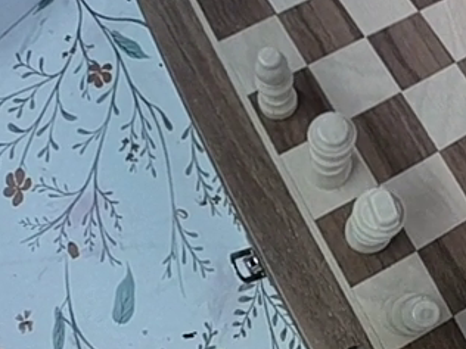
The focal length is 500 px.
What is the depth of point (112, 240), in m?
0.222
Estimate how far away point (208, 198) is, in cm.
22.7
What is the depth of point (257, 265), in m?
0.213
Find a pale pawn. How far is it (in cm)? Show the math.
Location: (272, 69)
Edges: (255, 86), (292, 80)
Apparent size = sqrt((292 - 255)^2 + (86 - 80)^2) = 37 px
Actual size ≈ 1.4 cm
Depth = focal length * actual size / apparent size = 500 * 1.4 / 37 = 18.9 cm
